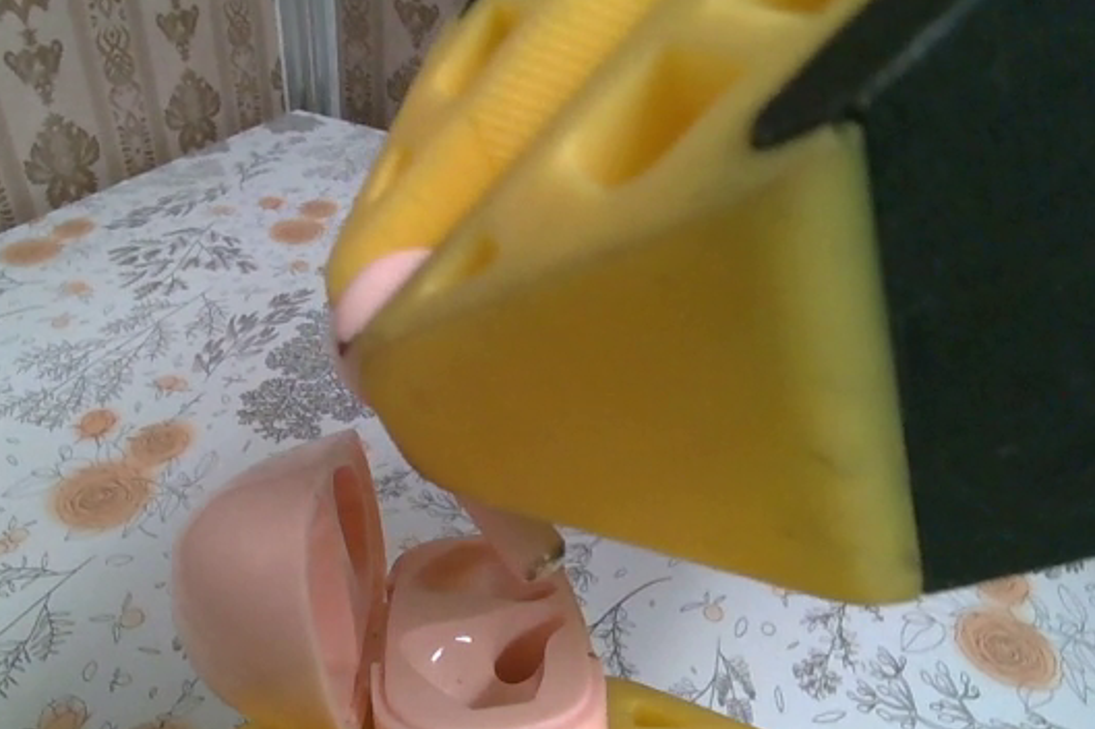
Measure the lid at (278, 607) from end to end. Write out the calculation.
True size ≈ 2.5 cm
Endpoints: (273, 728), (285, 451)
Apparent size = √((285 − 273)² + (728 − 451)²) = 277 px
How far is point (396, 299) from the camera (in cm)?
6.2
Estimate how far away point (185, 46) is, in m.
0.687
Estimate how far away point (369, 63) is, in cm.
79.5
